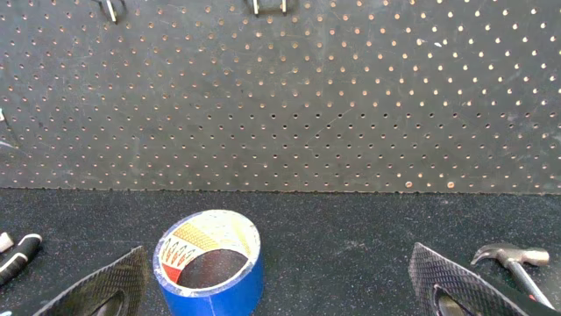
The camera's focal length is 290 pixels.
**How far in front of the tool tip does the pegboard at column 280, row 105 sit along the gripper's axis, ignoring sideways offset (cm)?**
24.8 centimetres.

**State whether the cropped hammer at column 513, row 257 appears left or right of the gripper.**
Right.

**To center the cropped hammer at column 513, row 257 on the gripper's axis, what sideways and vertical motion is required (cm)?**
21.5 centimetres to the right and 13.1 centimetres down.

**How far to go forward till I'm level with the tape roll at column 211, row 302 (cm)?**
5.8 centimetres.

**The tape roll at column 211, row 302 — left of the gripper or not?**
Yes.

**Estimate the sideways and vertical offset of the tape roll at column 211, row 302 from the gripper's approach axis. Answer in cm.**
4.9 centimetres to the left and 11.2 centimetres down.

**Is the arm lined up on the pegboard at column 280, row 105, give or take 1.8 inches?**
Yes.

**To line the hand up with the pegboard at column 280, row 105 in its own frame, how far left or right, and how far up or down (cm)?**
0.3 centimetres to the left and 2.7 centimetres down.

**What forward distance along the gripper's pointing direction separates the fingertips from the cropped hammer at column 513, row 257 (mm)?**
121 millimetres.

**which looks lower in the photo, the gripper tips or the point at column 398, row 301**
The point at column 398, row 301.

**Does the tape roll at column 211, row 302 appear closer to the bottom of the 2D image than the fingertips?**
Yes.

